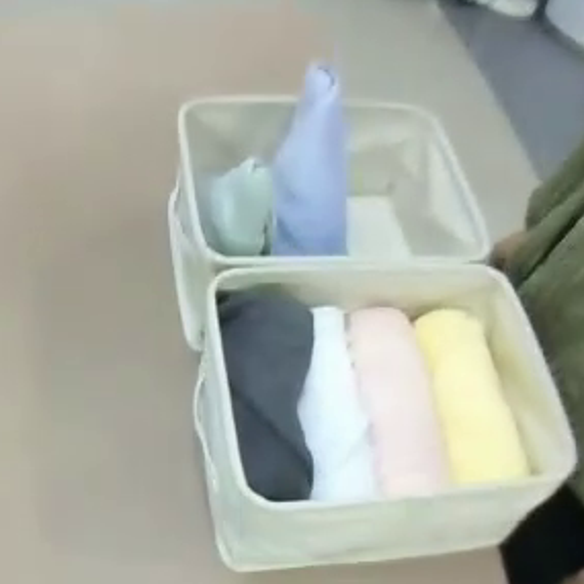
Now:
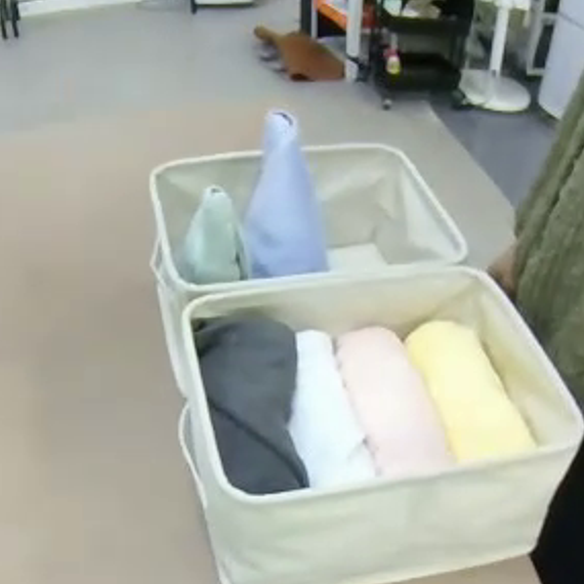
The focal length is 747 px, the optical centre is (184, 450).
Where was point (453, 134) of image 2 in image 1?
[454, 29]
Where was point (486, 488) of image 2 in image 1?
[478, 505]
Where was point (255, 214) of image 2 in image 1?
[281, 166]
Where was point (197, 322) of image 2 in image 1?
[221, 294]
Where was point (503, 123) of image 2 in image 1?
[505, 25]
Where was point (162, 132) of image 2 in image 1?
[179, 34]
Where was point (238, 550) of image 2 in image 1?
[243, 534]
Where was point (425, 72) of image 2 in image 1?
out of view
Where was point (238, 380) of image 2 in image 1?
[258, 364]
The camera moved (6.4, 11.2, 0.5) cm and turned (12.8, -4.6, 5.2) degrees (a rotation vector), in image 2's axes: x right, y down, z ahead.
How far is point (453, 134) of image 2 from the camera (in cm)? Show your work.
Same point in image 1: (454, 29)
Lens distortion: too large to triangulate
Depth by eye: about 274.1 cm
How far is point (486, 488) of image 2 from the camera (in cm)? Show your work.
Same point in image 1: (478, 505)
Lens distortion: too large to triangulate
Depth by eye: about 50.5 cm
